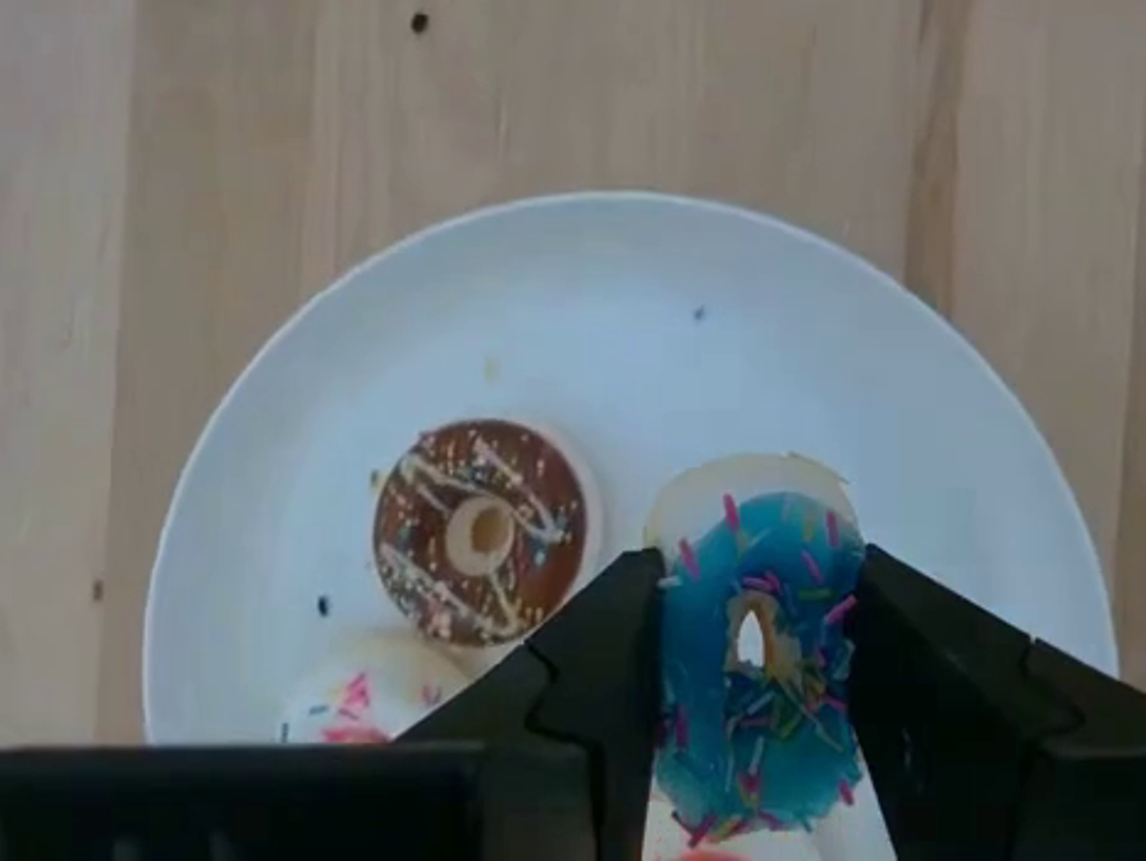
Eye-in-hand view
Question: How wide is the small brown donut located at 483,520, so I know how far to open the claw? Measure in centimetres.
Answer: 4.4 cm

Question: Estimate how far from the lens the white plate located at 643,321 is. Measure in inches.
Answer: 6.9 in

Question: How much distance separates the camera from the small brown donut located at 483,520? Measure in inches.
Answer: 6.3 in

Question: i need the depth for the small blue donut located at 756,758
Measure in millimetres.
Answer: 97 mm

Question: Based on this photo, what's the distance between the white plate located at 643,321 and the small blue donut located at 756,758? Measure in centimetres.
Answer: 10.2 cm

